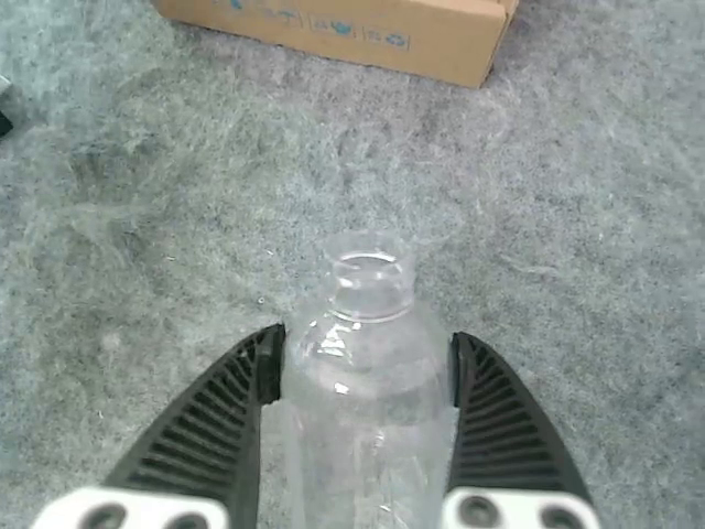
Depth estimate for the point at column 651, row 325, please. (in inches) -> I'd say 8.5 in.
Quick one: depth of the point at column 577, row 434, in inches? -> Looks like 8.2 in.
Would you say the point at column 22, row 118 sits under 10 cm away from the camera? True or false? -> false
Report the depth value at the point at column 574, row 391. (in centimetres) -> The depth is 21.1 cm.
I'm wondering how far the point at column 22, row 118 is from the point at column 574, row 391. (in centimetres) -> It comes to 28.5 cm.
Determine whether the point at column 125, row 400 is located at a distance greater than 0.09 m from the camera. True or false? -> true
